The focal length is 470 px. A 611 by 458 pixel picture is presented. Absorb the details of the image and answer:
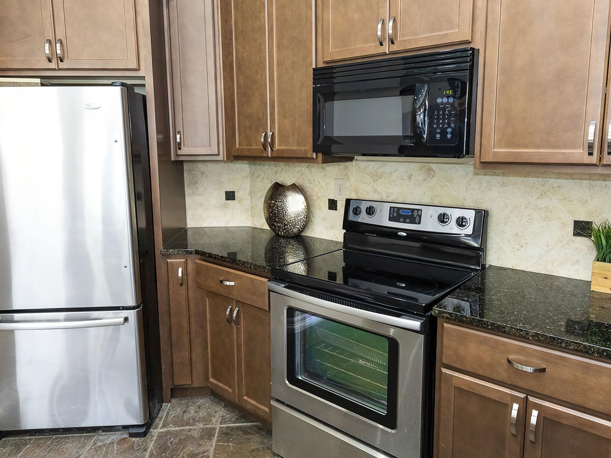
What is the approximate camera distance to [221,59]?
2.55 m

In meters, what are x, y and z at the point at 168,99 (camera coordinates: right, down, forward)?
(-0.75, -0.72, 2.57)

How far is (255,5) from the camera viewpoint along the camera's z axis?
2302mm

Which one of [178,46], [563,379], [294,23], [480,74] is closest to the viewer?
[563,379]

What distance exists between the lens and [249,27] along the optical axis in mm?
2356

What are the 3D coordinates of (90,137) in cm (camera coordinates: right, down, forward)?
(-97, -42, 212)

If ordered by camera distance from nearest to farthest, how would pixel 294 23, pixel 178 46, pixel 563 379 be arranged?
pixel 563 379 → pixel 294 23 → pixel 178 46

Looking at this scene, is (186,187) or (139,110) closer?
(139,110)

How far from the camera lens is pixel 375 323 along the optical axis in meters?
1.68

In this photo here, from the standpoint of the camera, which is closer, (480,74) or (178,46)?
(480,74)

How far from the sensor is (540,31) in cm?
149

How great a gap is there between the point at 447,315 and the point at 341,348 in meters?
0.51

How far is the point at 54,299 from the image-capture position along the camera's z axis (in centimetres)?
227

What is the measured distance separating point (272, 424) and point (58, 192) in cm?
145

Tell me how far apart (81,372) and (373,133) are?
181cm

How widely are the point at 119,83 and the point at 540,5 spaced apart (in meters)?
1.77

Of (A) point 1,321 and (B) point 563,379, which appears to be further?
(A) point 1,321

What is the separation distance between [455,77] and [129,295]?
1.77 m

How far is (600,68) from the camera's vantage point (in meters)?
1.40

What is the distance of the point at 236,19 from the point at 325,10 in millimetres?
619

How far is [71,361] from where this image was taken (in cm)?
235

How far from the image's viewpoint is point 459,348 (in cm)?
154

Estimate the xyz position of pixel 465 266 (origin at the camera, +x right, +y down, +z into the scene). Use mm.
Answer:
(692, 157, 2012)
